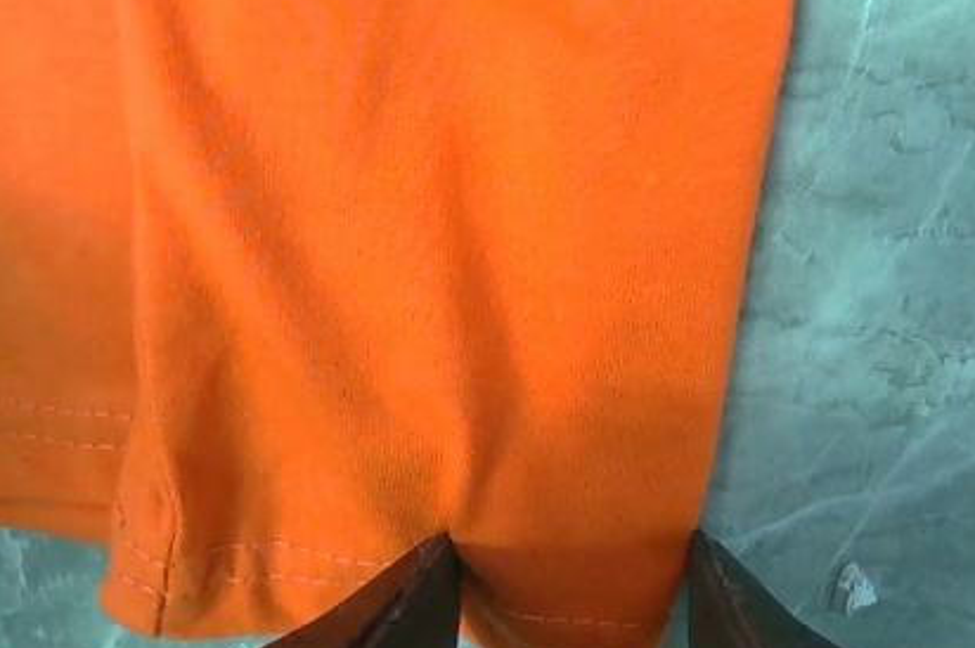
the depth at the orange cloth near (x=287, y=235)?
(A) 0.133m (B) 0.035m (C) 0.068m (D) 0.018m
(A)
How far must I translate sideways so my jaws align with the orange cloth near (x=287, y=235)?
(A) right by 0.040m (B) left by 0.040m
(B)
